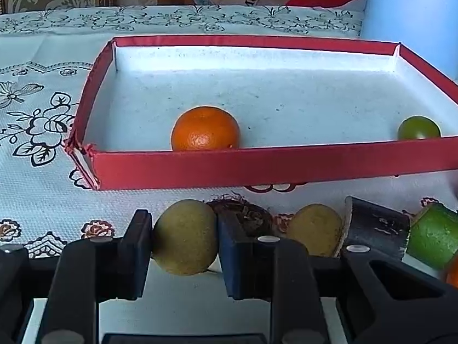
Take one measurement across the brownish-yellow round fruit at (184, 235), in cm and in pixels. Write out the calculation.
Actual size ≈ 2.8 cm
Edges: (184, 199), (184, 275)
Apparent size = 275 - 199 = 76 px
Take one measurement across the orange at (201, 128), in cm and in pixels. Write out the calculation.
Actual size ≈ 4.1 cm
Edges: (173, 128), (239, 128)
Apparent size = 239 - 173 = 66 px
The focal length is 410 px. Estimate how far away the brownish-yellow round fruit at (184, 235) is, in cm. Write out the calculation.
Depth = focal length · actual size / apparent size = 410 · 2.8 / 76 = 15.1 cm
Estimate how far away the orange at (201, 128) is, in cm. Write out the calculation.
Depth = focal length · actual size / apparent size = 410 · 4.1 / 66 = 25.5 cm
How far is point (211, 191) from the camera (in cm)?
24.6
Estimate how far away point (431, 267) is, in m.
0.18
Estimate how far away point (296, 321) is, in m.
0.07
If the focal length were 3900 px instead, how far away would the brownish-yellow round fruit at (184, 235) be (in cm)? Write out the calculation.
Depth = focal length · actual size / apparent size = 3900 · 2.8 / 76 = 143.7 cm
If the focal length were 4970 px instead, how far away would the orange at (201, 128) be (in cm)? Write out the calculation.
Depth = focal length · actual size / apparent size = 4970 · 4.1 / 66 = 308.7 cm
